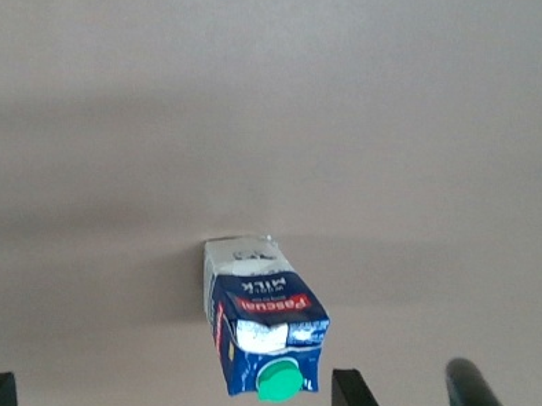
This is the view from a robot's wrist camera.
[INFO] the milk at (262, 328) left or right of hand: Right.
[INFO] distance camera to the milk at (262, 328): 365mm.
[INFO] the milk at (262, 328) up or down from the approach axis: Down.
